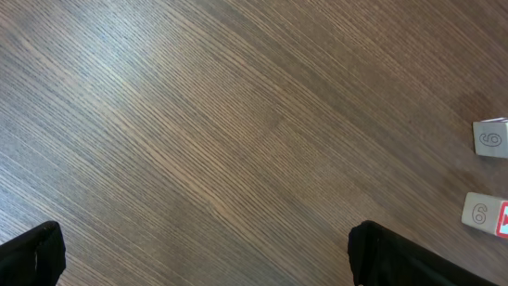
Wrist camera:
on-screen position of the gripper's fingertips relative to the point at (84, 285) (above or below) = above
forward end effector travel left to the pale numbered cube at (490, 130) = 0.159 meters
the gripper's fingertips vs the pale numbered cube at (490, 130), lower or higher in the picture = lower
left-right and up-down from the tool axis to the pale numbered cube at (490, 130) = 0.238 meters right, 0.040 meters down
